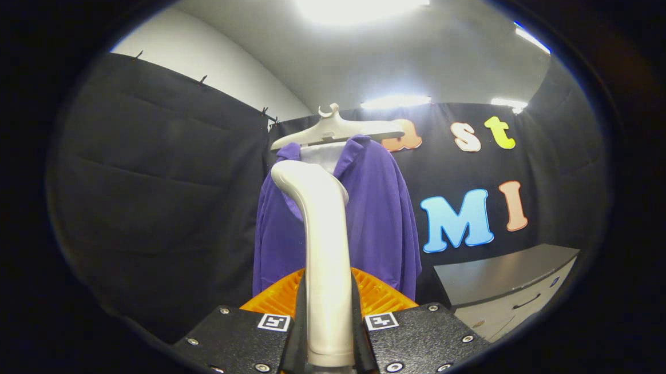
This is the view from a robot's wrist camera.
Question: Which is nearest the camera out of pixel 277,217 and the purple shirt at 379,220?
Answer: The purple shirt at 379,220.

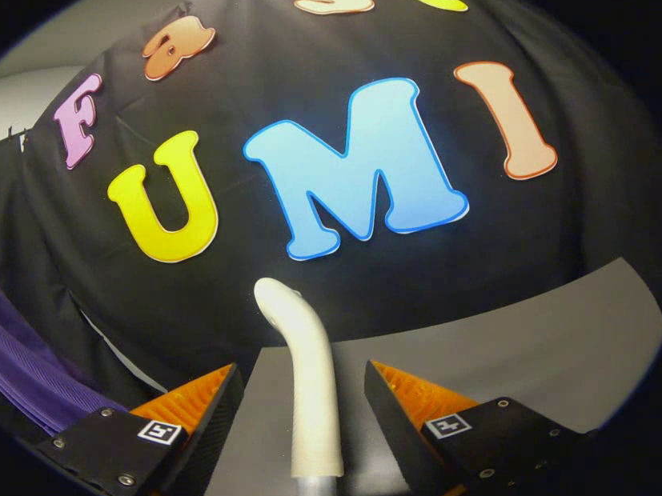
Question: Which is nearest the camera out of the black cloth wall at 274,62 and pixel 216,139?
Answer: The black cloth wall at 274,62.

